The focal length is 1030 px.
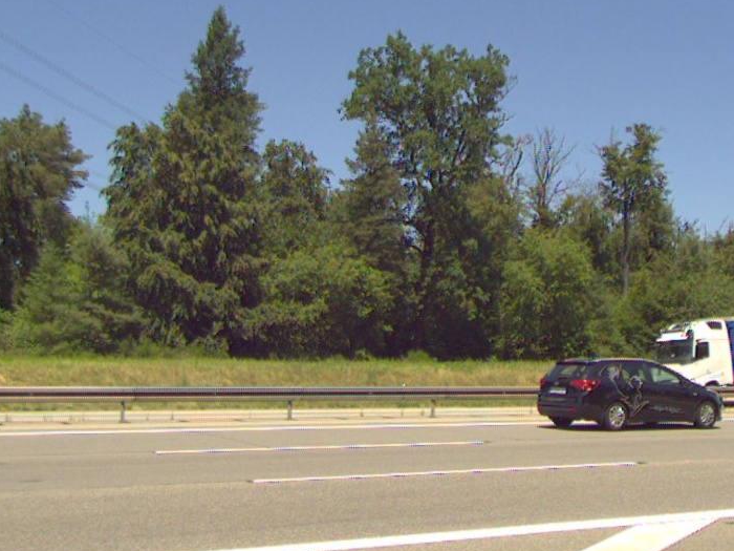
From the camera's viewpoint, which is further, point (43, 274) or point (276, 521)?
point (43, 274)

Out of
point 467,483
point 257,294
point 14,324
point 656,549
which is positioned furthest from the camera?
point 257,294

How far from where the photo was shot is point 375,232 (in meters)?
74.7

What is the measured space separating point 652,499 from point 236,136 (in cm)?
6651

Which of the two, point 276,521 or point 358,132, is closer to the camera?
point 276,521

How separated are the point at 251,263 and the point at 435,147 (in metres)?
17.7

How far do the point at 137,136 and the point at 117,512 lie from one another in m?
66.6

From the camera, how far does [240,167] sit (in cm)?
7192

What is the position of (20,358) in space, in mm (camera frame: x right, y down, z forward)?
(-17140, 3947, 50344)

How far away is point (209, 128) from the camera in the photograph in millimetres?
70873

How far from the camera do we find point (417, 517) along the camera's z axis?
904cm

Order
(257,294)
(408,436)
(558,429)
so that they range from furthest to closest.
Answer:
1. (257,294)
2. (558,429)
3. (408,436)

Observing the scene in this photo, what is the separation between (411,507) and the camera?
9779mm

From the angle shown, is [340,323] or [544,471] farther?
[340,323]

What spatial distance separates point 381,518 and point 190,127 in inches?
2531

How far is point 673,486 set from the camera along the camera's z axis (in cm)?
1148

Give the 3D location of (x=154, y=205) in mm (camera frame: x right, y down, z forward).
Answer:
(-14686, -4587, 71227)

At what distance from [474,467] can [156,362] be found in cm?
4159

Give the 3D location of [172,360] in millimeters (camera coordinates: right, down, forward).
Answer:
(-10259, 4284, 53730)

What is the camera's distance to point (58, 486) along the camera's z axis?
10.5 m

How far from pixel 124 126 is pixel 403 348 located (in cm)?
2437

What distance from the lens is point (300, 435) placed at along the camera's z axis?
56.7 ft

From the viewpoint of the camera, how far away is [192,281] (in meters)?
67.7
